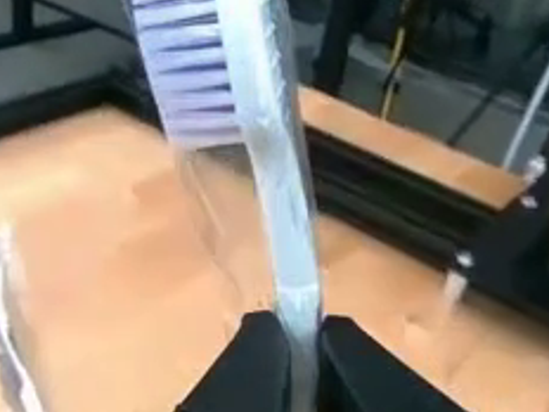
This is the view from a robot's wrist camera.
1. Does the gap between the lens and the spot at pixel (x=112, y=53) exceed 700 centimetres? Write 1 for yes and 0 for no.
0
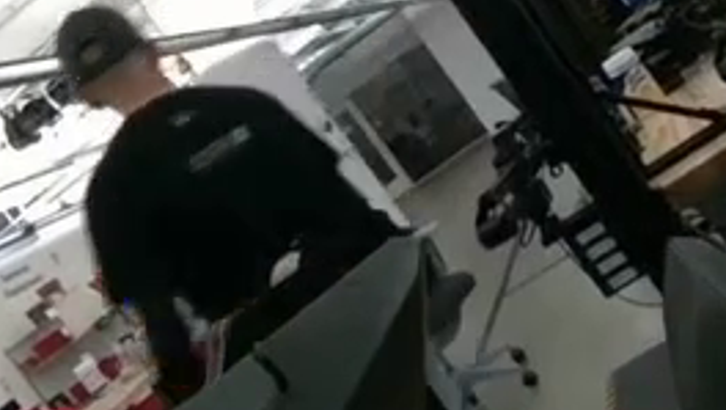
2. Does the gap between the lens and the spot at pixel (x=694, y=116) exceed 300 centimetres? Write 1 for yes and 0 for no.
0
